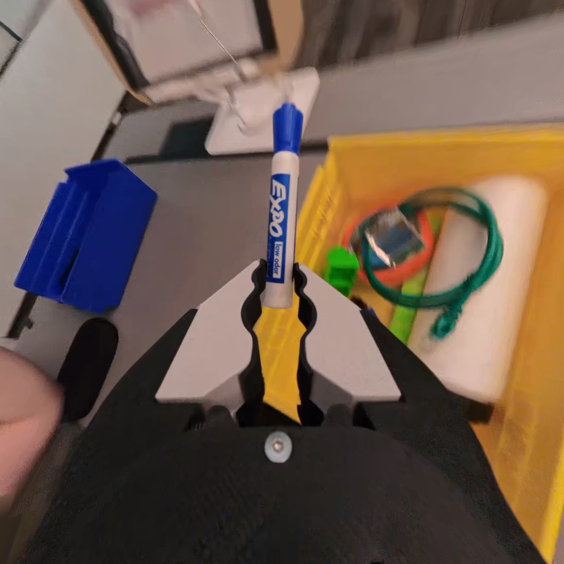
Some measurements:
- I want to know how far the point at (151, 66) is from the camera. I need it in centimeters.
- About 35.2 centimeters from the camera.
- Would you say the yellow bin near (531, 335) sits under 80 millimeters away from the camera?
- No
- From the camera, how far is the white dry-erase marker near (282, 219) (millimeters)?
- Depth: 140 millimeters.
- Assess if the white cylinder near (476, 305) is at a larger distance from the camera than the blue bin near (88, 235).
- No
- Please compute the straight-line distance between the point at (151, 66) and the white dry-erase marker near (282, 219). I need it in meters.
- Looks like 0.405 meters.
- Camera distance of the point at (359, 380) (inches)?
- The camera is 2.7 inches from the point at (359, 380).
